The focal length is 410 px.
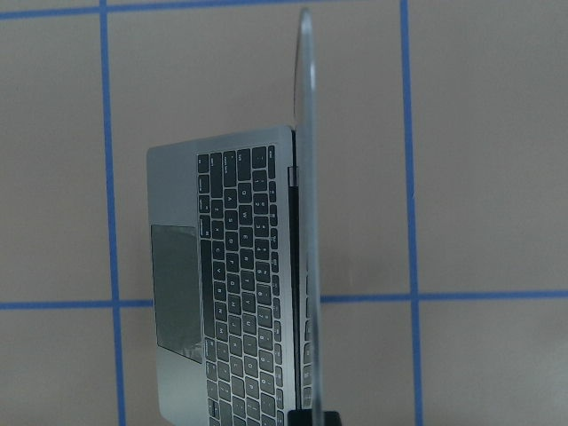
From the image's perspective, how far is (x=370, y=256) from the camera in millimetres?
539

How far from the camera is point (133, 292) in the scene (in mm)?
558

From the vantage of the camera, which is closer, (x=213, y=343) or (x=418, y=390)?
(x=213, y=343)

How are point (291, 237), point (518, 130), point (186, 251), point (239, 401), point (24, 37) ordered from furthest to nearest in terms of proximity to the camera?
point (24, 37)
point (518, 130)
point (186, 251)
point (239, 401)
point (291, 237)

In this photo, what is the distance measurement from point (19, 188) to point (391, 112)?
51.2 cm

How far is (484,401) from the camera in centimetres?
53.3

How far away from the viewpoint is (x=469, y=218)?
53.1cm

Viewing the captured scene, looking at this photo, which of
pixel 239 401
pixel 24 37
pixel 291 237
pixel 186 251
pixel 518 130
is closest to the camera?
pixel 291 237

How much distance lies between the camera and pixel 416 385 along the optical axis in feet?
1.764

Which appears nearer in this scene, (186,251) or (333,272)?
(186,251)

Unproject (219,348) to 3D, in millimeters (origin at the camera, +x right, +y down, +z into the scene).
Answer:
(-53, 110, 339)

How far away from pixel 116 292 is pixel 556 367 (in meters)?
0.585

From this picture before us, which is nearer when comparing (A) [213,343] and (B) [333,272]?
(A) [213,343]

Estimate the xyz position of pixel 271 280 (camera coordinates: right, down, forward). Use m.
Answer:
(-0.009, 0.048, 0.300)

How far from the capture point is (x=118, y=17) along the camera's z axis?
0.554 meters

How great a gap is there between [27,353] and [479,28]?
74.3cm

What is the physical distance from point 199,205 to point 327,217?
230 millimetres

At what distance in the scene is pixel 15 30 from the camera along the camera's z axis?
56.1 cm

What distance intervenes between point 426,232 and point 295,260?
0.986 ft

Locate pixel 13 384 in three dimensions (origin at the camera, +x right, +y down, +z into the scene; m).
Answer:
(-0.375, 0.236, 0.568)

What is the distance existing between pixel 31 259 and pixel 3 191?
0.102m

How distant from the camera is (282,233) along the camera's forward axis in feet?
0.961

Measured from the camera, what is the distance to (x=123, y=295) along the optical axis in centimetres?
55.8
